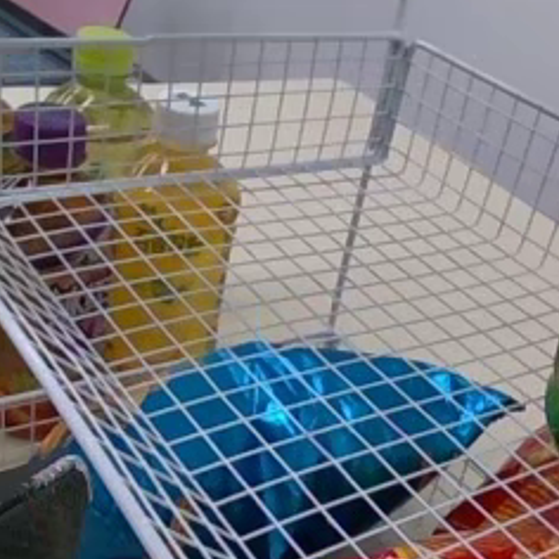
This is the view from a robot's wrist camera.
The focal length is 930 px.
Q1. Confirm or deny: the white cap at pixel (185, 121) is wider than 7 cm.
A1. nope

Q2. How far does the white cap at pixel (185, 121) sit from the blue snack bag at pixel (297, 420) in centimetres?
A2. about 15 cm

